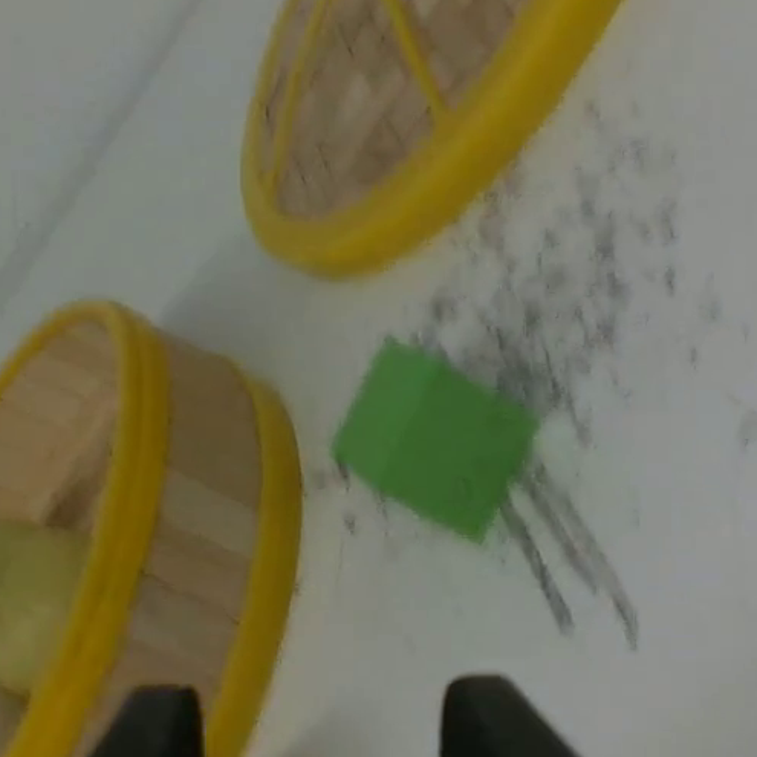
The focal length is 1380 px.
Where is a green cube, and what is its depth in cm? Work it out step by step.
Location: (432, 438)
Opposite edges: (357, 395), (509, 482)
Size in the image = sqrt((509 - 357)^2 + (482 - 395)^2) = 175 px
True size ≈ 4.7 cm
Distance from the camera = focal length * true size / size in the image = 1380 * 4.7 / 175 = 37.1 cm
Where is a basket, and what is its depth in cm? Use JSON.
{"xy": [126, 438], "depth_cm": 42.8}
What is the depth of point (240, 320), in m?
0.569
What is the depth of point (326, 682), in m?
0.405
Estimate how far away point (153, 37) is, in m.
0.827
